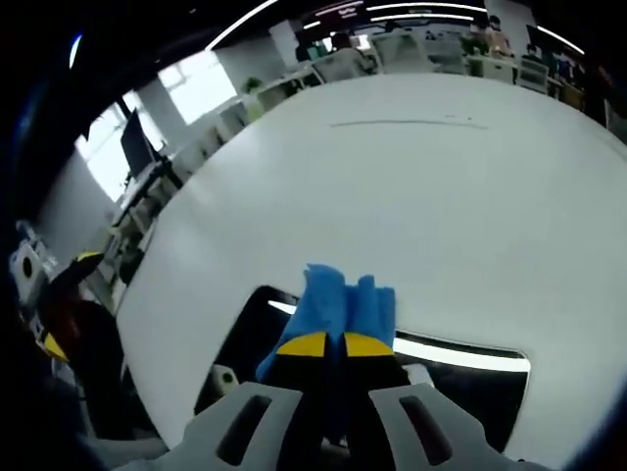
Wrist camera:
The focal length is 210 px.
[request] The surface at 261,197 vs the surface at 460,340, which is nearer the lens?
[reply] The surface at 460,340
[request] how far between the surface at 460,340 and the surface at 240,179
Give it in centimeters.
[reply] 39.4cm
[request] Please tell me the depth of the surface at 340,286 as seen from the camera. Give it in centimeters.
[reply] 12.0cm
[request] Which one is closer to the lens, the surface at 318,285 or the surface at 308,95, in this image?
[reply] The surface at 318,285
